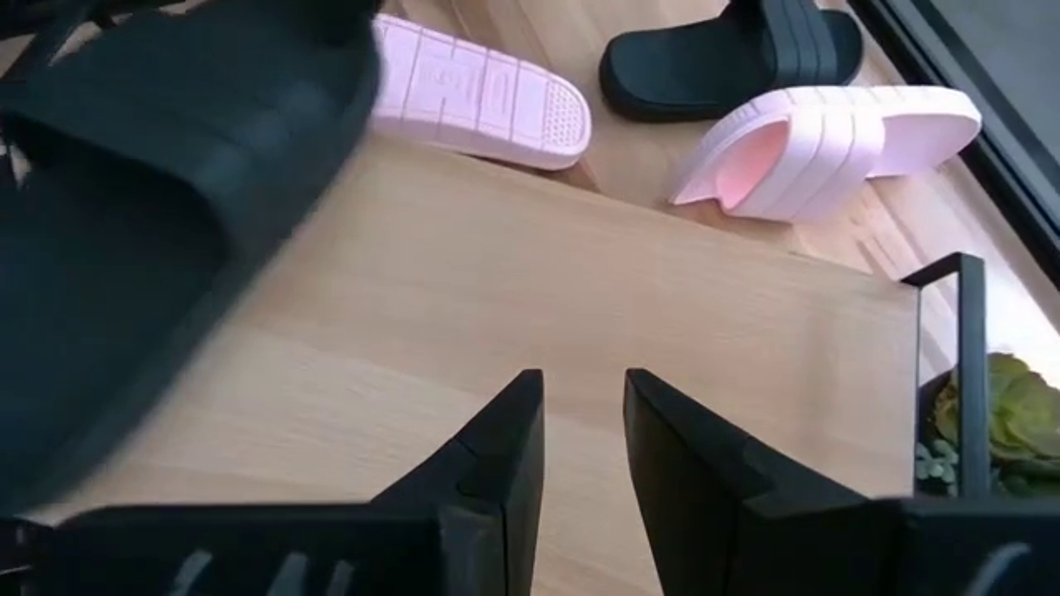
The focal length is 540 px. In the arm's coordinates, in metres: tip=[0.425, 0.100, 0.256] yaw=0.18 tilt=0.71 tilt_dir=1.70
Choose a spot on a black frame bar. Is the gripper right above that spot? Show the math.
Black frame bar: at (963, 265)
Spot straight below the gripper: (551, 443)
Offset right in the image ≈ 0.170 m
Offset up in the image ≈ 0.070 m
Image right, in the arm's axes = (cos(yaw), sin(yaw)) = (cos(0.18), sin(0.18)) = (0.984, 0.179)
Image up, in the arm's axes = (-sin(yaw), cos(yaw)) = (-0.179, 0.984)
Move = offset right × image right + offset up × image up = 0.170 × (0.984, 0.179) + 0.070 × (-0.179, 0.984) = (0.155, 0.099) m
Target = tip + move = (0.425, 0.100) + (0.155, 0.099) = (0.580, 0.199) m
Distance to move = √(0.155² + 0.099²) = 0.184 m
Lined up (within 0.02 m)? 0.184 ≥ 0.02, so no
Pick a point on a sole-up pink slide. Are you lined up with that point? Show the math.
Sole-up pink slide: at (469, 100)
Spot straight below the gripper: (551, 443)
Offset right in the image ≈ -0.052 m
Offset up in the image ≈ 0.246 m
Image right, in the arm's axes = (cos(yaw), sin(yaw)) = (cos(0.18), sin(0.18)) = (0.984, 0.179)
Image up, in the arm's axes = (-sin(yaw), cos(yaw)) = (-0.179, 0.984)
Move = offset right × image right + offset up × image up = -0.052 × (0.984, 0.179) + 0.246 × (-0.179, 0.984) = (-0.095, 0.233) m
Target = tip + move = (0.425, 0.100) + (-0.095, 0.233) = (0.330, 0.333) m
Distance to move = √((-0.095)² + 0.233²) = 0.252 m
Lined up (within 0.02 m)? 0.252 ≥ 0.02, so no
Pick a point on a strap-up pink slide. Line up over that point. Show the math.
Strap-up pink slide: at (785, 158)
Spot straight below the gripper: (551, 443)
Offset right in the image ≈ 0.163 m
Offset up in the image ≈ 0.192 m
Image right, in the arm's axes = (cos(yaw), sin(yaw)) = (cos(0.18), sin(0.18)) = (0.984, 0.179)
Image up, in the arm's axes = (-sin(yaw), cos(yaw)) = (-0.179, 0.984)
Move = offset right × image right + offset up × image up = 0.163 × (0.984, 0.179) + 0.192 × (-0.179, 0.984) = (0.126, 0.218) m
Target = tip + move = (0.425, 0.100) + (0.126, 0.218) = (0.551, 0.318) m
Distance to move = √(0.126² + 0.218²) = 0.252 m
Already lined up (within 0.02 m)? 0.252 ≥ 0.02, so no
